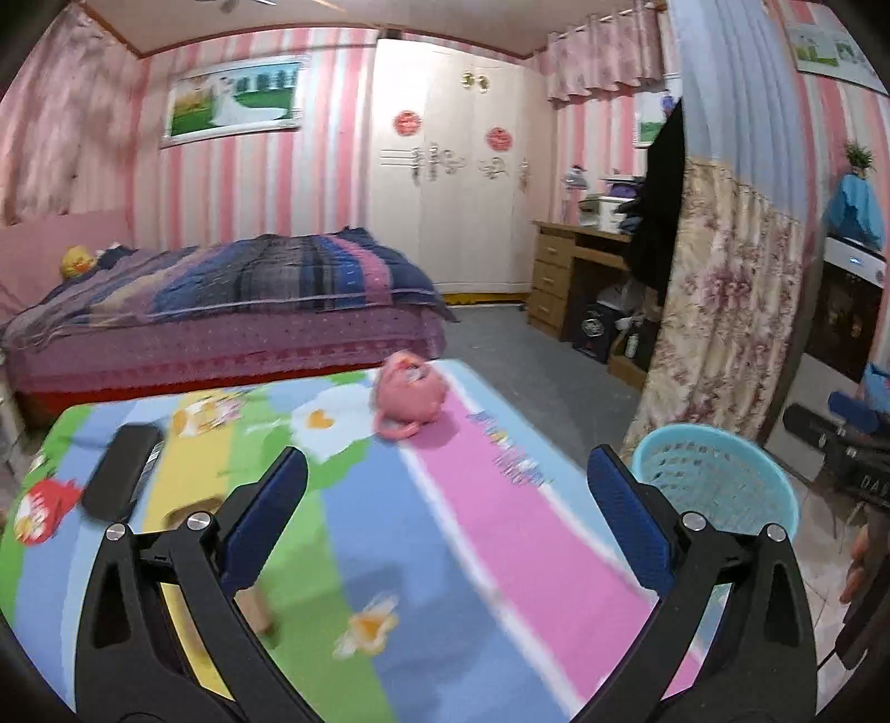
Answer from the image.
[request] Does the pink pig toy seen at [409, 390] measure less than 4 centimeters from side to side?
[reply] No
